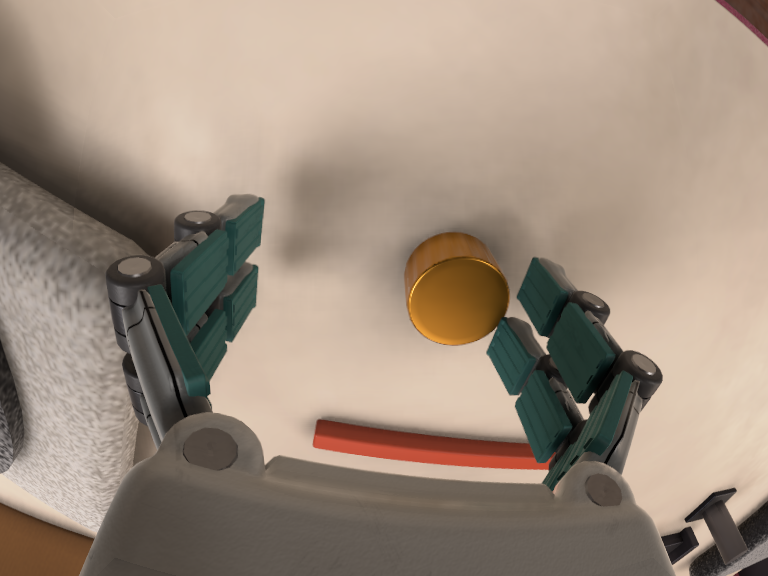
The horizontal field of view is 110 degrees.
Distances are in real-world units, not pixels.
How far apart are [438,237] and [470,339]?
4.5 cm

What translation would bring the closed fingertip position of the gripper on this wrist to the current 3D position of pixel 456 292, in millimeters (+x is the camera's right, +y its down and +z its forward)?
(26, 1, 5)

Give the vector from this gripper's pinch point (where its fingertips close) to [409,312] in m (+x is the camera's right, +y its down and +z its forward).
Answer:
(0.008, 0.009, 0.010)

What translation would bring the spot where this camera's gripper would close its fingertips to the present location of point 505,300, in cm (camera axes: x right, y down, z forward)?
(4.7, 0.4, 0.7)

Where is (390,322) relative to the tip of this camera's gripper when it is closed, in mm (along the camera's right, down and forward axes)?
(1, 16, 43)

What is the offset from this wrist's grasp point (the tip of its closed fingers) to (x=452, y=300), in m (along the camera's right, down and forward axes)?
(0.025, 0.004, 0.007)

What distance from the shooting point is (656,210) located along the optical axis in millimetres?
162

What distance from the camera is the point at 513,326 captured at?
153mm

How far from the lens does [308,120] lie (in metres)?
0.146

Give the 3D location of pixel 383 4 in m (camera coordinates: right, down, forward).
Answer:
(0.000, -0.106, 0.123)

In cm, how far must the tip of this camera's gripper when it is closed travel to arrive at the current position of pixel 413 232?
3.4

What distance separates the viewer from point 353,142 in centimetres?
15.0

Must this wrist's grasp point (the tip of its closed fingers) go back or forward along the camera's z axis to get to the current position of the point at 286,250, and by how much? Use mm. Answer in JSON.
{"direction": "forward", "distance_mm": 25}

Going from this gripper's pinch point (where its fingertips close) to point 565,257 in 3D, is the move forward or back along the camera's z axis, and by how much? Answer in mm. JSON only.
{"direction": "forward", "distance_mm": 26}

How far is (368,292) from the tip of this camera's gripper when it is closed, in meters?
0.037

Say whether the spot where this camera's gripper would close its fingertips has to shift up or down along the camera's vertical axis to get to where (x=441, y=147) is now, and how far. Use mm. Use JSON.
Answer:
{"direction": "up", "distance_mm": 57}

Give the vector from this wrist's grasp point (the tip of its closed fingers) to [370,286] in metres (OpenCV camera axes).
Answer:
(-0.008, -0.001, 0.034)

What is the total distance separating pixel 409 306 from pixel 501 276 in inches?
1.50

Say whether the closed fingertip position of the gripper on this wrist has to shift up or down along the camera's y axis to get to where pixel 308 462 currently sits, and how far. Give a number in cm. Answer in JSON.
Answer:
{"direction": "down", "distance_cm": 2.5}

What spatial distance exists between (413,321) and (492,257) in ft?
0.136
